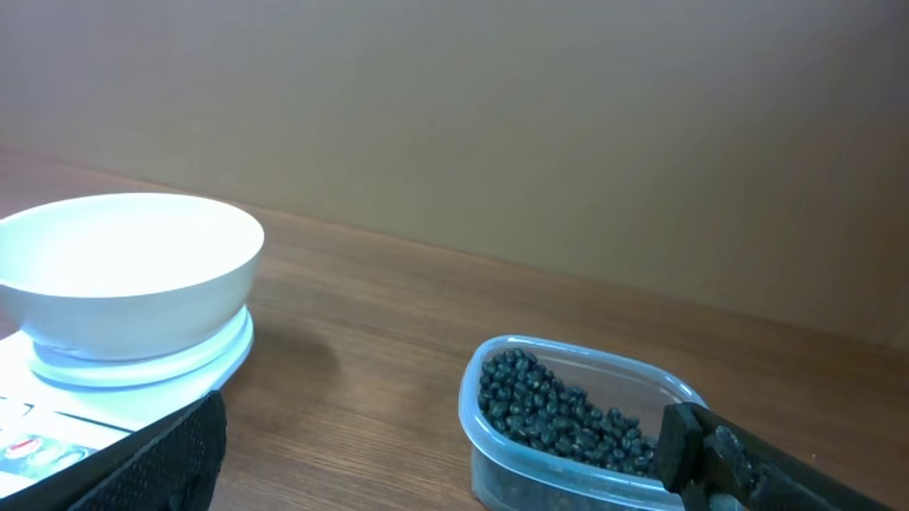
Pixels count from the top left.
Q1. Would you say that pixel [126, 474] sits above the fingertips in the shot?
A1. No.

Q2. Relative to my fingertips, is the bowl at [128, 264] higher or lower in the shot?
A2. The bowl at [128, 264] is higher in the shot.

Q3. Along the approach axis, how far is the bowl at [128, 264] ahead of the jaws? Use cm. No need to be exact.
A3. About 26 centimeters.

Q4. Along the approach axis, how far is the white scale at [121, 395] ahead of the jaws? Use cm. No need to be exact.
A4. About 15 centimeters.

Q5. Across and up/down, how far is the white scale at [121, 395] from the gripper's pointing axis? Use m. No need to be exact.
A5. The gripper should go 0.21 meters left and 0.13 meters down.

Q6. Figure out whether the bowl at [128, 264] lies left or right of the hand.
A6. Left, judging by the image.

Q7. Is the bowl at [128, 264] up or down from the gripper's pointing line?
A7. For pointing at the bowl at [128, 264], the required vertical shift in the gripper's frame is down.

